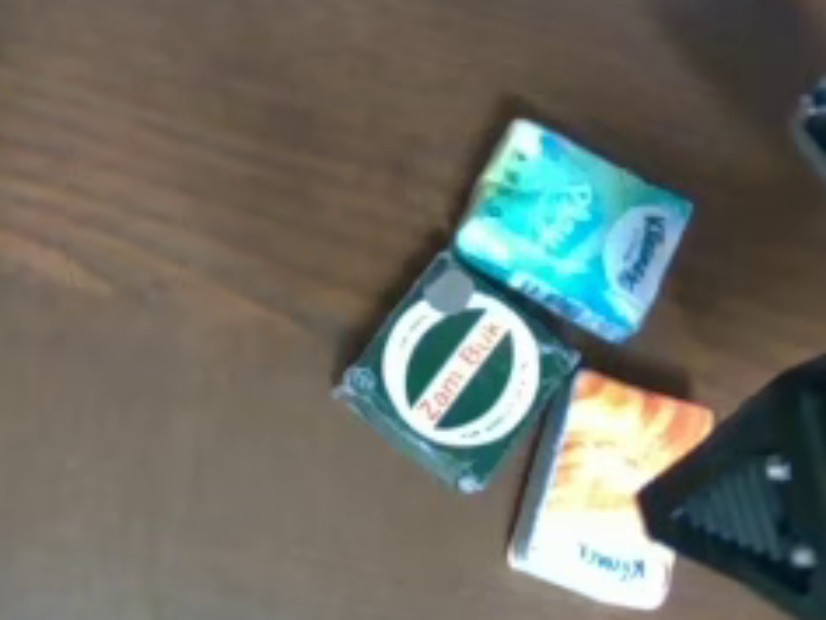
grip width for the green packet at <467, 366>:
6.2 cm
